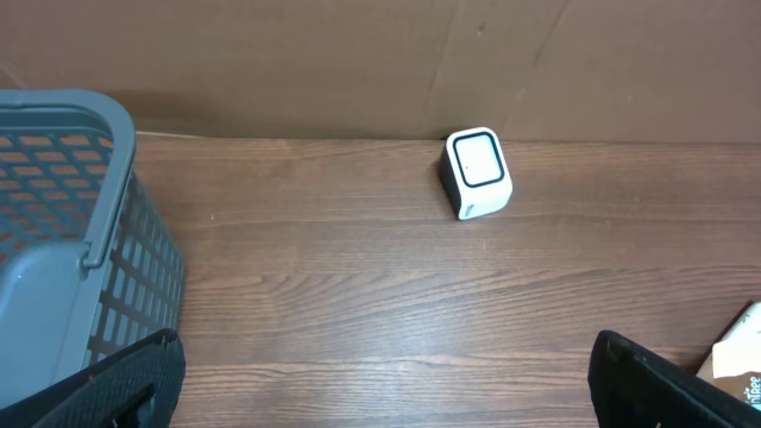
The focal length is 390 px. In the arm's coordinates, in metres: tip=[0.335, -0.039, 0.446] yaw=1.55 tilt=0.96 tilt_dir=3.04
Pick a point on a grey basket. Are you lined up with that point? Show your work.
Grey basket: pixel (93, 268)
Going straight down, the gripper lands at: (342, 411)
Gap right in the image: about -0.203 m
Gap up in the image: about 0.089 m
Image right, in the arm's axes = (cos(yaw), sin(yaw)) = (cos(1.55), sin(1.55)) = (0.021, 1.000)
Image up, in the arm's axes = (-sin(yaw), cos(yaw)) = (-1.000, 0.021)
Move = gap right * image right + gap up * image up = -0.203 * (0.021, 1.000) + 0.089 * (-1.000, 0.021) = (-0.093, -0.201) m
New position = tip + move = (0.335, -0.039) + (-0.093, -0.201) = (0.242, -0.240) m
Length of the move = sqrt((-0.093)^2 + (-0.201)^2) = 0.221 m
Lined up (within 0.02 m)? 0.221 >= 0.02, so no
